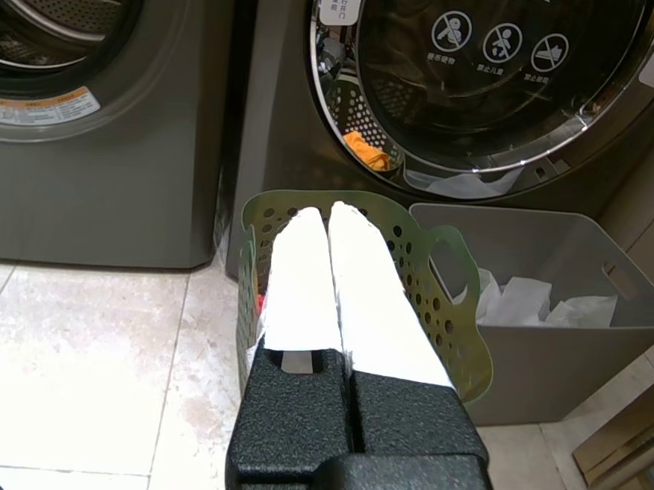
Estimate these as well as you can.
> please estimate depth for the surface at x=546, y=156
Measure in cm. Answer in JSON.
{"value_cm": 80.5}
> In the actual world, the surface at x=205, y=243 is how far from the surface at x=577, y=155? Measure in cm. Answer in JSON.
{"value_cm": 68.3}
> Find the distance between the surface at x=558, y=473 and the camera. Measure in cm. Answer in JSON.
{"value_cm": 85.7}
